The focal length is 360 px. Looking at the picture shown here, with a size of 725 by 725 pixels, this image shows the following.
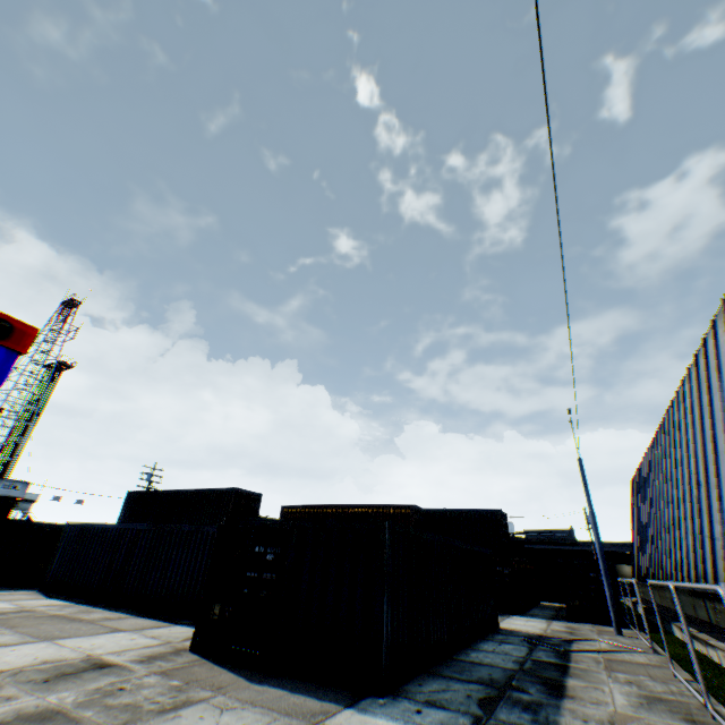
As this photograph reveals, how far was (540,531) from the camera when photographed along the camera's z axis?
60656 mm

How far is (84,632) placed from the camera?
9.88 meters

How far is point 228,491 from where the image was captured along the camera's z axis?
2488cm

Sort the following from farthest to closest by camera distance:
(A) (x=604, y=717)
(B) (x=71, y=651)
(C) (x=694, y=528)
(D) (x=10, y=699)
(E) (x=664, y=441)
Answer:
(E) (x=664, y=441) > (C) (x=694, y=528) > (B) (x=71, y=651) > (A) (x=604, y=717) > (D) (x=10, y=699)

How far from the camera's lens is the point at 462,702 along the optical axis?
667 centimetres

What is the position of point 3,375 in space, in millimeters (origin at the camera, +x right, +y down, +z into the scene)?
(-1517, 55, 1534)

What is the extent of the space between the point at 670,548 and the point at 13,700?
27.4 metres

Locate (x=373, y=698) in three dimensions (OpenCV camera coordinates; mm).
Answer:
(196, 6102, 6586)

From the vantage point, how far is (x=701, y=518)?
14977mm

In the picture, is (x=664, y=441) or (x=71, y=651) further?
(x=664, y=441)

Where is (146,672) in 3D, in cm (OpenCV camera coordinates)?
(-424, 609, 712)

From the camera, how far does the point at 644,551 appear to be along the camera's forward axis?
28.2 meters

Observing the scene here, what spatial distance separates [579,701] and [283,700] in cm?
578

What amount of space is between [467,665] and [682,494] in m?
15.7

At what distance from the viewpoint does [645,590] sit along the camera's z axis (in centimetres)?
2859

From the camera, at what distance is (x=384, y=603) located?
7.32 meters

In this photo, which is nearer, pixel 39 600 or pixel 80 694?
pixel 80 694

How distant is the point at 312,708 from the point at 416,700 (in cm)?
199

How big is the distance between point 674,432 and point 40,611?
1171 inches

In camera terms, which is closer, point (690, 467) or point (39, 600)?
point (39, 600)

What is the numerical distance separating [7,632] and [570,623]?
2274cm

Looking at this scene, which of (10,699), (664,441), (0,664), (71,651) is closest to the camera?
(10,699)

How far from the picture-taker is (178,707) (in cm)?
566
